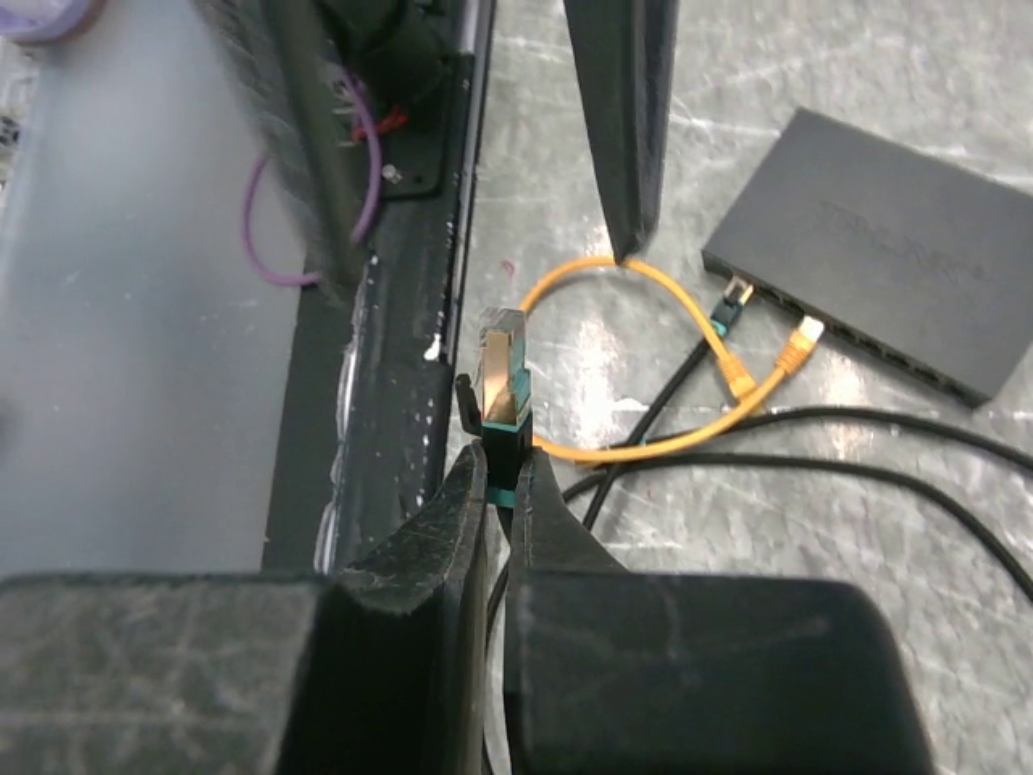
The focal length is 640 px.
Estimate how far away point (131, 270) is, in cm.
53.9
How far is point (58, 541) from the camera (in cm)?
49.7
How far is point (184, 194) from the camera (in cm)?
53.9
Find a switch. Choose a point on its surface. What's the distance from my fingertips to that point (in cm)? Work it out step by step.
Where the fingertips would meet: at (505, 463), depth ≈ 14.9 cm
Switch: at (883, 251), depth ≈ 32.2 cm
Ahead = object depth - fingertip depth = 32.2 - 14.9 = 17.3 cm
Right of the fingertips ≈ 18.7 cm
Down from the fingertips ≈ -8.7 cm
Distance = sqrt(ahead^2 + right^2 + down^2) = sqrt(17.3^2 + 18.7^2 + (-8.7)^2) = 26.9 cm
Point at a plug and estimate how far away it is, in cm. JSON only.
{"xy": [502, 388], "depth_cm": 13.1}
